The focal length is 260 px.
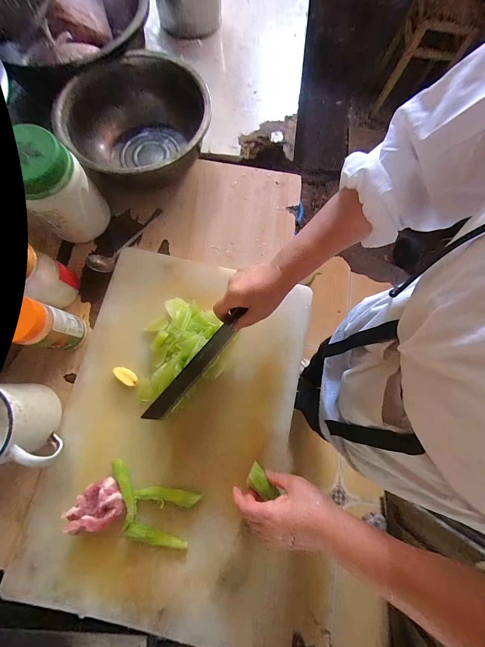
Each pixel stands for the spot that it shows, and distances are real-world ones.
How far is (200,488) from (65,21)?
899mm

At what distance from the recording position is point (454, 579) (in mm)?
235

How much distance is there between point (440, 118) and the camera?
213 mm

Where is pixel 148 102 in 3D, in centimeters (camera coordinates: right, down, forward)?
(-19.6, -46.0, 53.2)

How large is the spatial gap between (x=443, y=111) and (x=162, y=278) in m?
0.433

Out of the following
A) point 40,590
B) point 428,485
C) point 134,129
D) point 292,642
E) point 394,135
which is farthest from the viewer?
point 292,642

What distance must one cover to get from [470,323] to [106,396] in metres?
0.487

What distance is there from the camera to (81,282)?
46.8 centimetres

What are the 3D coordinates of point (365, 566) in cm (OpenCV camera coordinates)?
(12.8, 25.3, 26.5)

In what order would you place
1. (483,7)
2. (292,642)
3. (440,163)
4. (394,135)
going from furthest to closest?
(483,7) > (292,642) > (394,135) > (440,163)

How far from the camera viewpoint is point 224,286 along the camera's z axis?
19.42 inches

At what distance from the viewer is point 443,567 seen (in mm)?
246

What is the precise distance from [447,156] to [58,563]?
682 millimetres

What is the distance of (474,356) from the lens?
0.563ft

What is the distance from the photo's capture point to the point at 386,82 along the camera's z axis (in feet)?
5.390

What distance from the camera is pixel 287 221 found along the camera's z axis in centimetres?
52.0

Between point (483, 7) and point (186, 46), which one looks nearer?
point (186, 46)

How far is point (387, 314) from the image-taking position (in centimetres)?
39.1

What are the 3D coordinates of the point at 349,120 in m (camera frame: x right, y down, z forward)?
(0.737, -1.405, 1.765)

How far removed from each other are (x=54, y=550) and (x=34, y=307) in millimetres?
357

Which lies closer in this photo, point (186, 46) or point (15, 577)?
point (15, 577)

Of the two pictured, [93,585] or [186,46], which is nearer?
[93,585]

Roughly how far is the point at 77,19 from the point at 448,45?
1.916 meters
